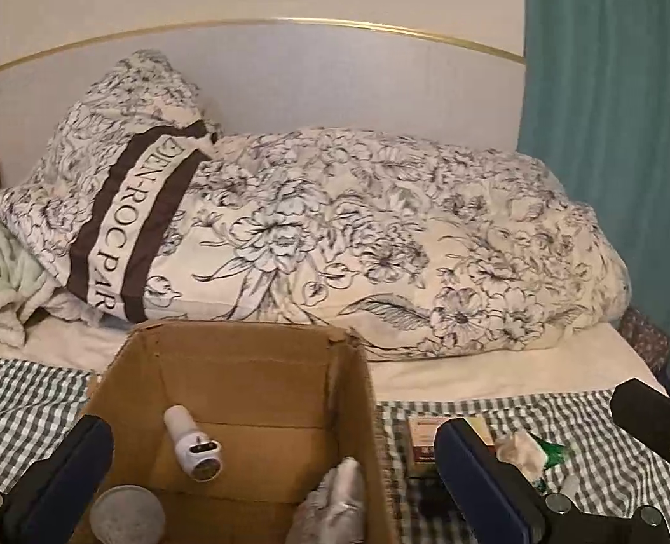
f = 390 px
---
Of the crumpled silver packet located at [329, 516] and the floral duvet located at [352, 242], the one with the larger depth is the floral duvet.
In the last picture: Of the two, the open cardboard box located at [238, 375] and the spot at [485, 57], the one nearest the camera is the open cardboard box located at [238, 375].
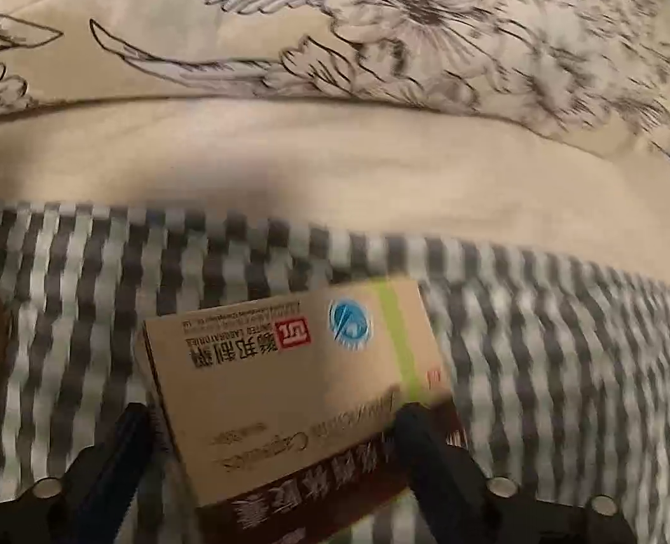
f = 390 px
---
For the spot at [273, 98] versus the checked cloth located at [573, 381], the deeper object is the spot at [273, 98].
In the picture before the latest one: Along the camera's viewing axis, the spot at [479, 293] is 58.0 cm out.
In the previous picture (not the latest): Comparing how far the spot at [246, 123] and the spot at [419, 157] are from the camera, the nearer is the spot at [419, 157].
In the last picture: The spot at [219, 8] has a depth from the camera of 14.9 cm.
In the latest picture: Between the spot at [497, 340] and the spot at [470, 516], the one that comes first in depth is the spot at [470, 516].
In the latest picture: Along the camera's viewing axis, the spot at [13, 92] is 14.8 cm out.
